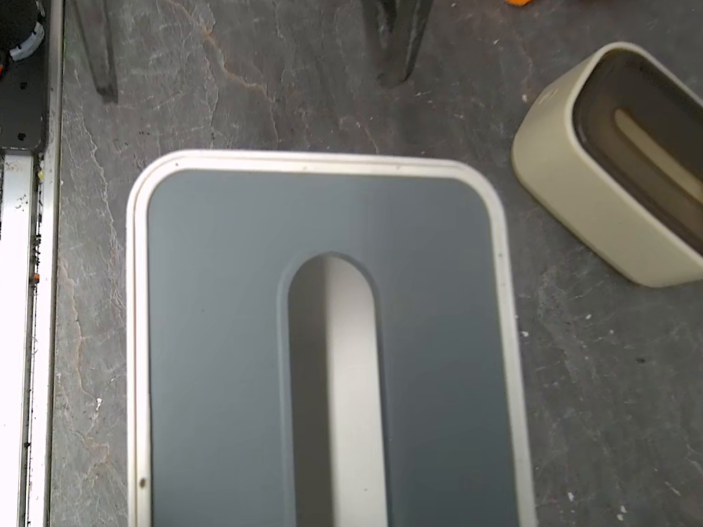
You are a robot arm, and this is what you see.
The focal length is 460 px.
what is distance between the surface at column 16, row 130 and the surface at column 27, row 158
20 mm.

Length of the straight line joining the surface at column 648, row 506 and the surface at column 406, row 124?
390 mm.

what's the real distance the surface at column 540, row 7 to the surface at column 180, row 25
364 mm.

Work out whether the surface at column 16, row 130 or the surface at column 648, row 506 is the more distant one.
The surface at column 648, row 506.

